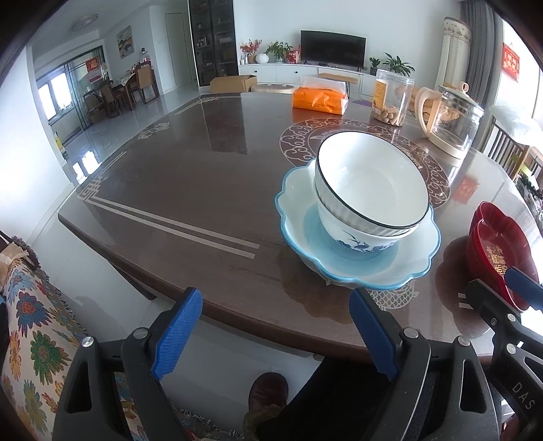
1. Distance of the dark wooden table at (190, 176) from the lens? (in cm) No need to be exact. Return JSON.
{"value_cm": 32}
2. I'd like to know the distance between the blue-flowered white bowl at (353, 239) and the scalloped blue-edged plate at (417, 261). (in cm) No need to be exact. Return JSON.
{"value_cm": 7}
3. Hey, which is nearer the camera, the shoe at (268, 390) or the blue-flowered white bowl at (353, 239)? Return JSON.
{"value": "blue-flowered white bowl"}
